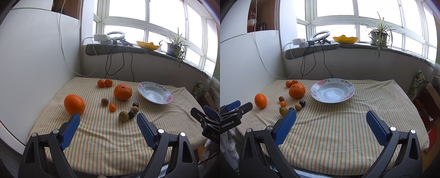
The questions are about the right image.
**Guess how far the spot at 362,94 is from the lens.**
0.347 m

**I'm trying to figure out if the spot at 374,147 or the spot at 273,130 is closer to the camera. Which?**
The spot at 273,130

**The spot at 377,39: more than 0.2 m from the lens or not? (Y/N)**
Y

